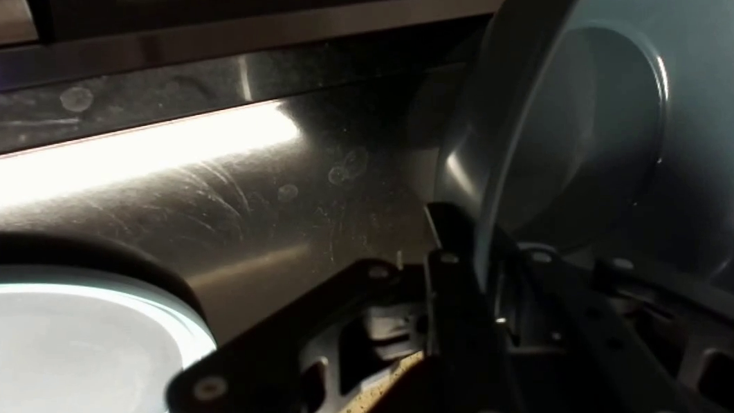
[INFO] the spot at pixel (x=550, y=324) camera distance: 10.6 cm
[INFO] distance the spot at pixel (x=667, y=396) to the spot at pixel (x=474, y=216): 6.9 cm
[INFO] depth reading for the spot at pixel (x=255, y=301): 32.3 cm
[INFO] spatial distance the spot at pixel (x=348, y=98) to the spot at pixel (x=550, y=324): 18.0 cm
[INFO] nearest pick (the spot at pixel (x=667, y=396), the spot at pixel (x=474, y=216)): the spot at pixel (x=667, y=396)
